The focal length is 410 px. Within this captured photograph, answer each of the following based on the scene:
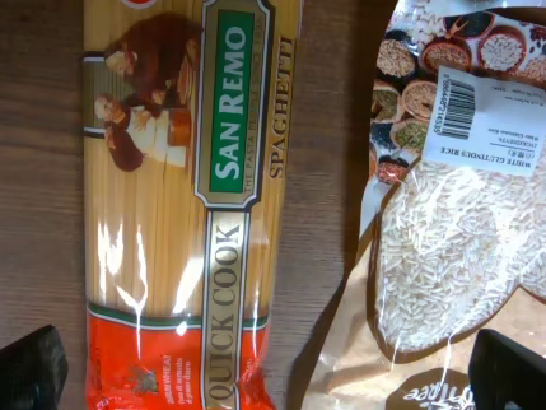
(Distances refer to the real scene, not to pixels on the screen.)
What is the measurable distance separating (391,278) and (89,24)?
0.547ft

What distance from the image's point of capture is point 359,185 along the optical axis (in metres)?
0.197

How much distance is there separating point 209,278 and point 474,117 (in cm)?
12.8

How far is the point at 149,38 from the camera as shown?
0.488 feet

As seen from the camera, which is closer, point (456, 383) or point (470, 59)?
point (470, 59)

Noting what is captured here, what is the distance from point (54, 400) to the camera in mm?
91

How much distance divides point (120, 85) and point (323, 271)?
125 mm

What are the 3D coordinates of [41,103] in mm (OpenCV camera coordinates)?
(-103, -45, 180)

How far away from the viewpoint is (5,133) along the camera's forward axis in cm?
18.2

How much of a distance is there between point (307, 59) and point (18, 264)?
16.6 cm

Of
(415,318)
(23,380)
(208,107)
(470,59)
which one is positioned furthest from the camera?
(415,318)

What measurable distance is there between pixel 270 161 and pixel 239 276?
5.0 centimetres

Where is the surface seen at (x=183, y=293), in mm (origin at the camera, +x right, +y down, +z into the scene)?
(-37, 36, 170)

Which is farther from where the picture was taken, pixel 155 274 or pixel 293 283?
pixel 293 283

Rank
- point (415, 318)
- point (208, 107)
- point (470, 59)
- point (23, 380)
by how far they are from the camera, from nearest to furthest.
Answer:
point (23, 380) < point (208, 107) < point (470, 59) < point (415, 318)

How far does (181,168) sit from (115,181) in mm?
28

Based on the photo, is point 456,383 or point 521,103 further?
point 456,383

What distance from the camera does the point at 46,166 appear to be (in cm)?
18.6

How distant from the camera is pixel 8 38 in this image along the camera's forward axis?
174 mm

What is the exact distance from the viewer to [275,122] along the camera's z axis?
16.2 centimetres

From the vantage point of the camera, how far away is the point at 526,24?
0.565 ft

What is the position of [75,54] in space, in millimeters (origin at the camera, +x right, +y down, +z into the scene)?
(-86, -66, 177)

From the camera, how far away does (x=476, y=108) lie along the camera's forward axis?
0.170 m
